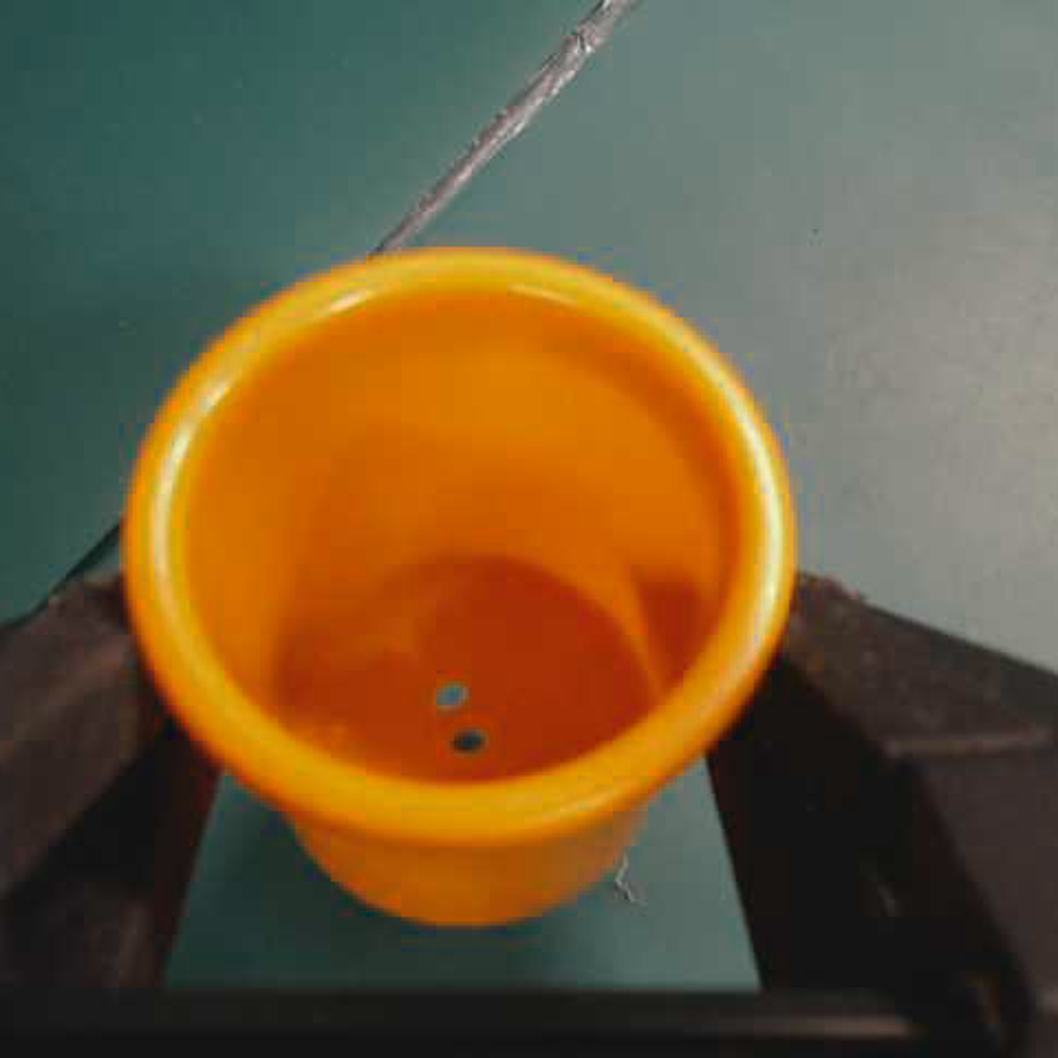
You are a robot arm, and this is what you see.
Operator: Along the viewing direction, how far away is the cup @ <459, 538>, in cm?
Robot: ~15.6 centimeters
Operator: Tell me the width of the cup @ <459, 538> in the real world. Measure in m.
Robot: ~0.054 meters
